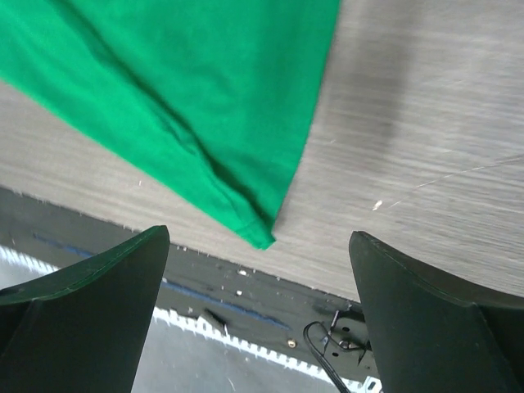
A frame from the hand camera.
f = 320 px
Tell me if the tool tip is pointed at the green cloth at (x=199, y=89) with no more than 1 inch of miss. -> No.
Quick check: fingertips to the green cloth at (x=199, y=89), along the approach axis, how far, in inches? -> 4.2 inches.
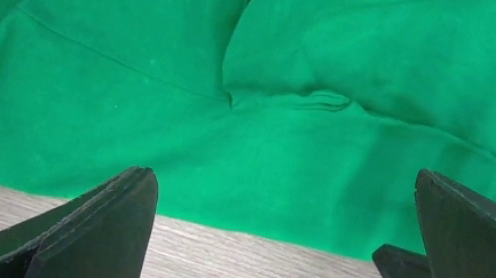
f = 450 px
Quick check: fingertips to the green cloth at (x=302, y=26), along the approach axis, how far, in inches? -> 5.8 inches.
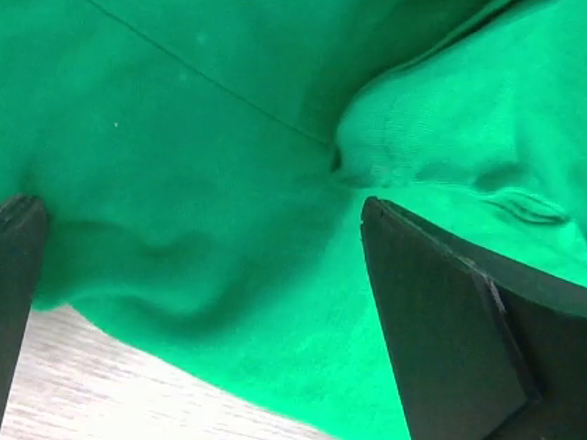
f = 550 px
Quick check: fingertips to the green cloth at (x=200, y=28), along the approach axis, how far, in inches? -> 1.4 inches.
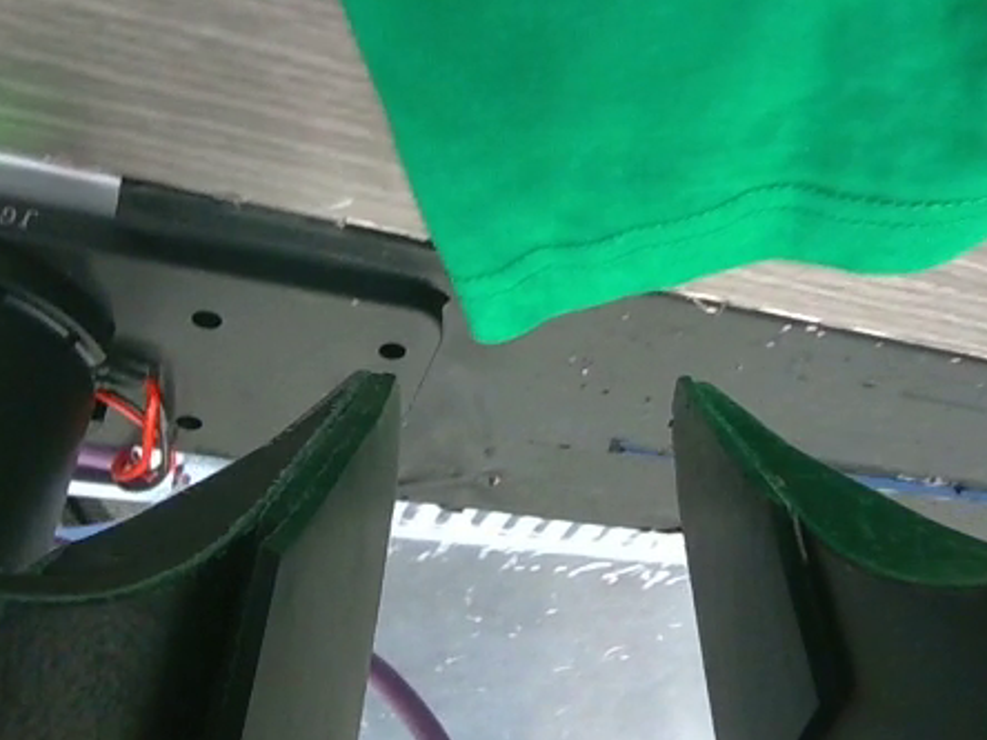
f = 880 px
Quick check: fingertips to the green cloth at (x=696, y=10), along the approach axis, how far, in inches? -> 1.9 inches.
